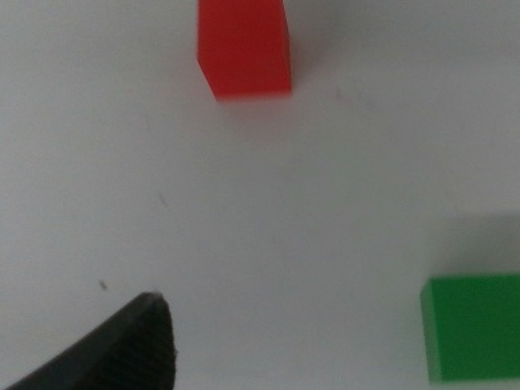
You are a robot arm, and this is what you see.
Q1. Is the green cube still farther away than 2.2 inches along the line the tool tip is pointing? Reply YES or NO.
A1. YES.

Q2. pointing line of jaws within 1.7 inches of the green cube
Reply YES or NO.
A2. NO.

